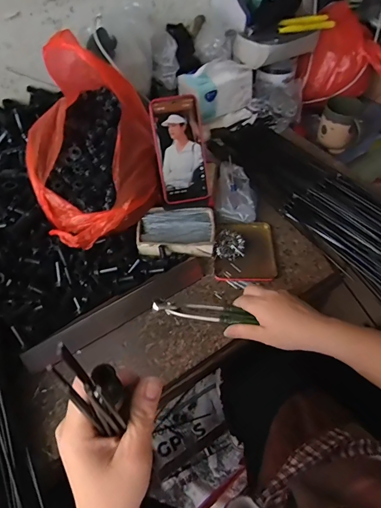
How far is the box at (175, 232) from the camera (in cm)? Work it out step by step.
Edges: (136, 232), (215, 232)
True size parallel to the image plane ≈ 13.5 cm
Size in pixels = 215 − 136 = 79 px
Focal length ≈ 360 px
Distance = focal length × true size ÷ size in pixels = 360 × 13.5 ÷ 79 = 61.5 cm
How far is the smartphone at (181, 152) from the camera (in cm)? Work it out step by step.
Edges: (173, 96), (190, 203)
True size parallel to the image plane ≈ 17.6 cm
Size in pixels = √((190 − 173)² + (203 − 96)²) = 108 px
Distance = focal length × true size ÷ size in pixels = 360 × 17.6 ÷ 108 = 58.7 cm
